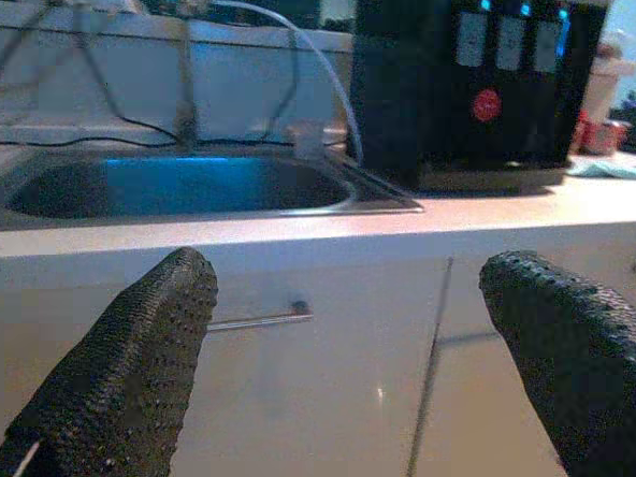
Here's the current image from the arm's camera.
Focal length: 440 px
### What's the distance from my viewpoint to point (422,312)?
About 54.0 cm

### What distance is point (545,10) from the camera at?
About 60.3 cm

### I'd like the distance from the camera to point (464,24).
About 57.8 cm

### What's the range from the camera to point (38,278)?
About 38.1 cm

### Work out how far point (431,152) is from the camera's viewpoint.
About 61.0 cm

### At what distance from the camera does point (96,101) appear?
About 79.1 cm

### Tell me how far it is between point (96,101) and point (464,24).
About 64.2 cm

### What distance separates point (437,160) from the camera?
About 61.6 cm

